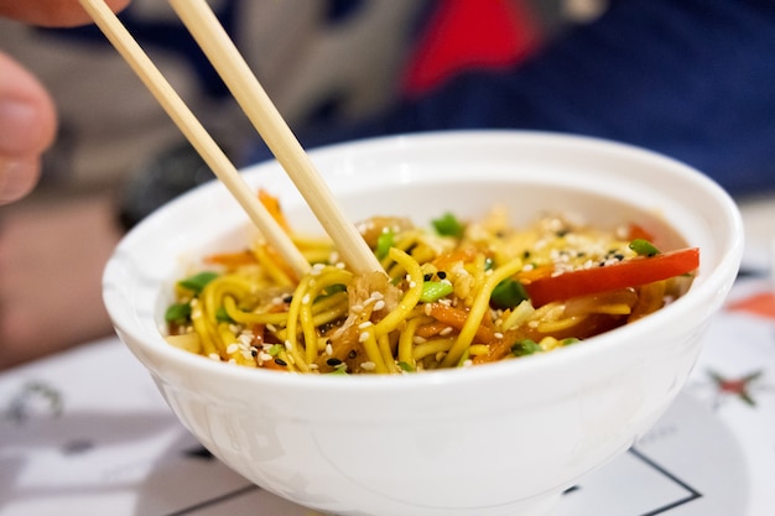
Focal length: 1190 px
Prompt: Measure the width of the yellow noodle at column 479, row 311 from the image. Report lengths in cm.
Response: 0.3 cm.

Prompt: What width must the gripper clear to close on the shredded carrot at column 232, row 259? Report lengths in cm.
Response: 0.4 cm.

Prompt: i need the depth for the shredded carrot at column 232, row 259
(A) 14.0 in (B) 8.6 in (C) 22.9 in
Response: (A) 14.0 in

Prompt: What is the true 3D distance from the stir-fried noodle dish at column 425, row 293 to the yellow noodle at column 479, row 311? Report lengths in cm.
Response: 1.4 cm.

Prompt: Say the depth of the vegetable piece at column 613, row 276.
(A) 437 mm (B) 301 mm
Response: (B) 301 mm

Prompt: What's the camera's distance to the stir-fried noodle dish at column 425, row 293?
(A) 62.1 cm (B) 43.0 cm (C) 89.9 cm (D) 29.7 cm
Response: (D) 29.7 cm

